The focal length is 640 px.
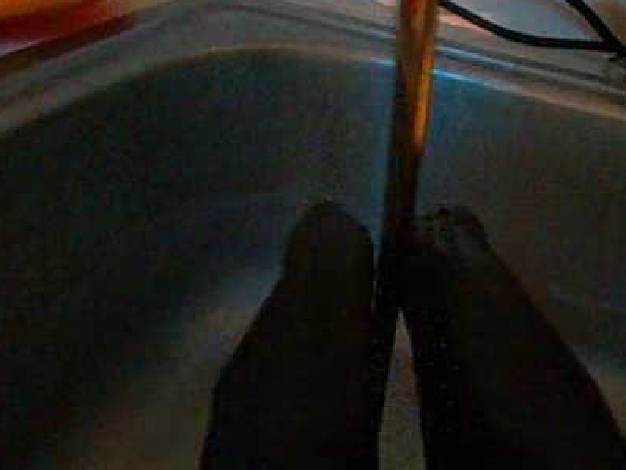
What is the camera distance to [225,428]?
64 millimetres

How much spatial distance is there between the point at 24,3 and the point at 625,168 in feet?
0.97

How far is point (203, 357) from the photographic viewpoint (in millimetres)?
340

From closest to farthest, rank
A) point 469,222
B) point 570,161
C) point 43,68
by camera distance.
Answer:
point 469,222
point 43,68
point 570,161

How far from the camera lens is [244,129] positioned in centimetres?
32.5

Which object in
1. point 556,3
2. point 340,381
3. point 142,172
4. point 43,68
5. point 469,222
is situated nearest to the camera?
point 340,381

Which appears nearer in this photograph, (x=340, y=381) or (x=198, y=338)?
(x=340, y=381)

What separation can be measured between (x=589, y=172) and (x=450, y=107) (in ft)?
0.26

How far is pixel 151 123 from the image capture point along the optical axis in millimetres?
279

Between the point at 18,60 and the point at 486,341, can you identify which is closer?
the point at 486,341

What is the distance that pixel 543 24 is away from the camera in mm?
375

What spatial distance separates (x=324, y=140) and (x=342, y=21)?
7.3cm

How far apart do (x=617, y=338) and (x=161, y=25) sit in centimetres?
30.2

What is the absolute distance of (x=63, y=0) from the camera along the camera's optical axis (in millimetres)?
263

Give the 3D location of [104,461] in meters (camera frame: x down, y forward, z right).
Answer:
(0.097, 0.286, -0.090)

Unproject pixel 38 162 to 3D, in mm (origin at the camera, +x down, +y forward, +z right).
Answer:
(-26, 223, -96)

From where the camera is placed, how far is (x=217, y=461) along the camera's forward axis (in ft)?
0.20

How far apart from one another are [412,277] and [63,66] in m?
0.21

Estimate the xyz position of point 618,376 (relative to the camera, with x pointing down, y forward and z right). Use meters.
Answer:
(0.082, 0.363, 0.177)

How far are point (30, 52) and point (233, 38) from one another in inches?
4.03

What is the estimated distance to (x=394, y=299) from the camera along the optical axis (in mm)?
90

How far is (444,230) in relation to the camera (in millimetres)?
87

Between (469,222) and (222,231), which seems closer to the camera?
(469,222)
